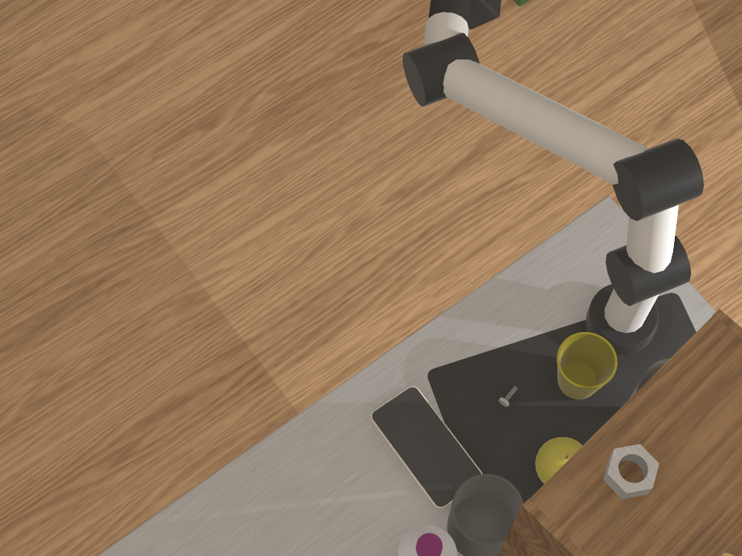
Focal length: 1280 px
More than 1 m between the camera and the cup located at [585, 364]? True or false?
True.
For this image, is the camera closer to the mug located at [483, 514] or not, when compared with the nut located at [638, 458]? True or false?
False.
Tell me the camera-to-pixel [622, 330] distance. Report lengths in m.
1.68
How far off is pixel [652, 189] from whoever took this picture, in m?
1.40
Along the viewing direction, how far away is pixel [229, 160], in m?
2.51
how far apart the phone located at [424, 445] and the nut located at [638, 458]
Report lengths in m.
0.60
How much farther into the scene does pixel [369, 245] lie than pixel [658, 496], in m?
1.36
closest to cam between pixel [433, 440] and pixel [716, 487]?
pixel [716, 487]
